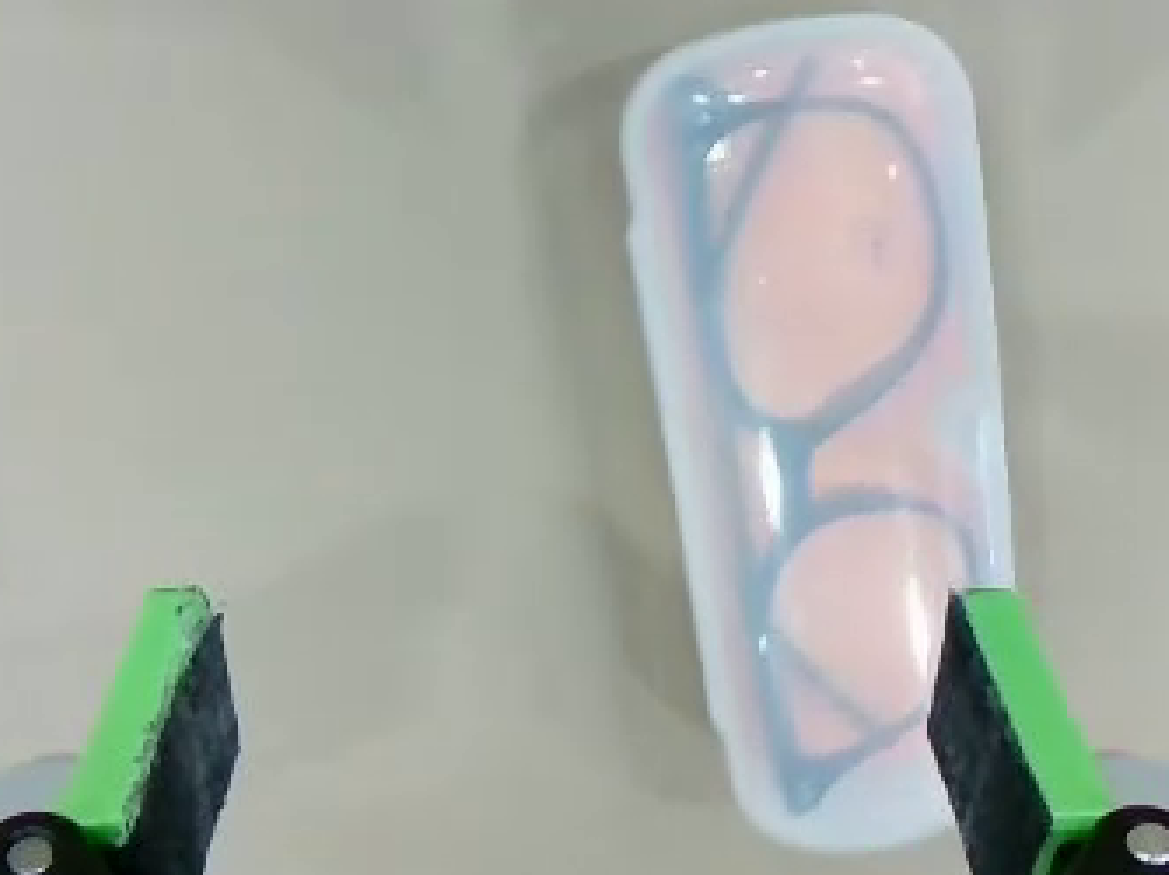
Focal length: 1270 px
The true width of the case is 2.7 in.
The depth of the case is 9.8 in.
